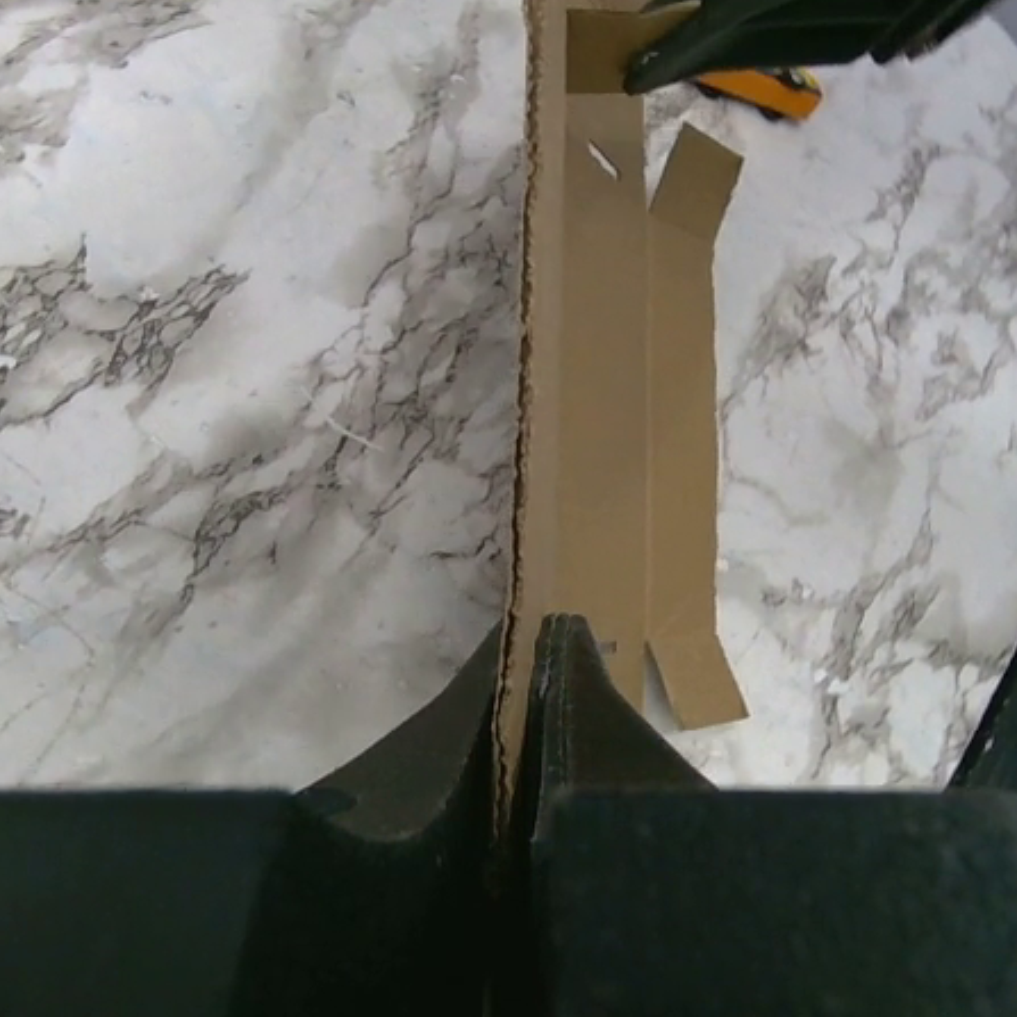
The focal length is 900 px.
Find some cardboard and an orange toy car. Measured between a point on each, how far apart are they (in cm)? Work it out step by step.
Cardboard: pixel (615, 410), depth ≈ 36.4 cm
Orange toy car: pixel (783, 92), depth ≈ 48.5 cm
Offset across the image ≈ 21.3 cm
Depth offset = 48.5 - 36.4 = 12.1 cm
Distance = sqrt(offset across the image^2 + depth offset^2) = sqrt(21.3^2 + 12.1^2) = 24.5 cm
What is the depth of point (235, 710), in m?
0.304
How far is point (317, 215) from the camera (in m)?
0.370
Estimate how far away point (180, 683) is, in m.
0.299
